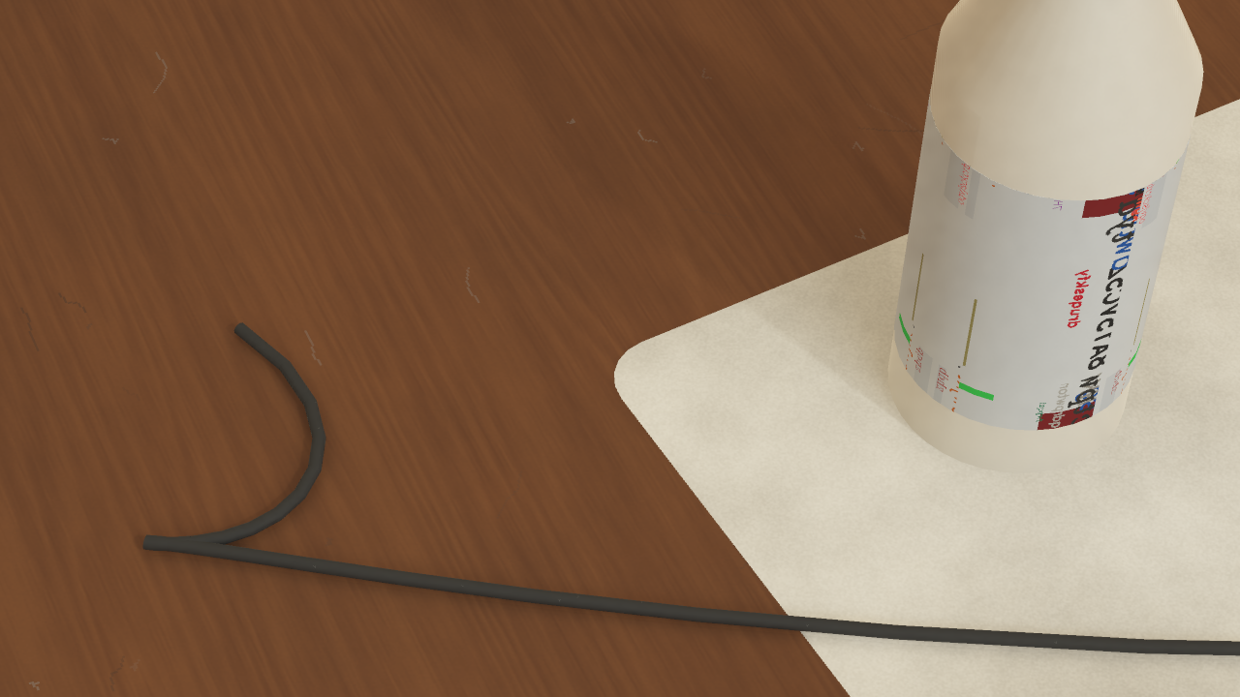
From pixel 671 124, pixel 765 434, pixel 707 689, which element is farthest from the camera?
pixel 671 124

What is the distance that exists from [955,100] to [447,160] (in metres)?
0.17

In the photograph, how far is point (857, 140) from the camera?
782mm

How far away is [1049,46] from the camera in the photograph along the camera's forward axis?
0.63 m

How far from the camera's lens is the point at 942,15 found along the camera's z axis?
0.81m

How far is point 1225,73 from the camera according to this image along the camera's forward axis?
2.640 ft

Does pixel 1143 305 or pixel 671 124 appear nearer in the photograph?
pixel 1143 305

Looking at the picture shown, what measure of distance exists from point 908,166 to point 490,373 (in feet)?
0.41

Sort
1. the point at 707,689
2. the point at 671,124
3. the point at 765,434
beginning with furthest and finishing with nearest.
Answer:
the point at 671,124
the point at 765,434
the point at 707,689

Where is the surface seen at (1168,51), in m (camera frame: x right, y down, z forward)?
(0.112, -0.061, 0.635)

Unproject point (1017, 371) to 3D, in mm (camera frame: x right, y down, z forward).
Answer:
(88, 5, 684)

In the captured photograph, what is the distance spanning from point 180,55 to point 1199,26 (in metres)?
0.27

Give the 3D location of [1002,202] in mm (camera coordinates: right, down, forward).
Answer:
(80, -31, 650)

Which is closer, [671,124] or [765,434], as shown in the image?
[765,434]

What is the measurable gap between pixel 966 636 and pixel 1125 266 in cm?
8.7

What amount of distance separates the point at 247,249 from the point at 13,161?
66mm

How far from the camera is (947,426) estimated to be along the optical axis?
706 millimetres

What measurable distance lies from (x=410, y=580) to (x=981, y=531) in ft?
0.42

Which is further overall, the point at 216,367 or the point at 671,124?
the point at 671,124

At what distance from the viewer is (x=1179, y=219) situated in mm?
767

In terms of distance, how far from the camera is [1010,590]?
2.251 ft

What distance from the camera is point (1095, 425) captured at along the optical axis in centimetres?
70.6

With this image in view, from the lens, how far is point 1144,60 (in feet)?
2.07
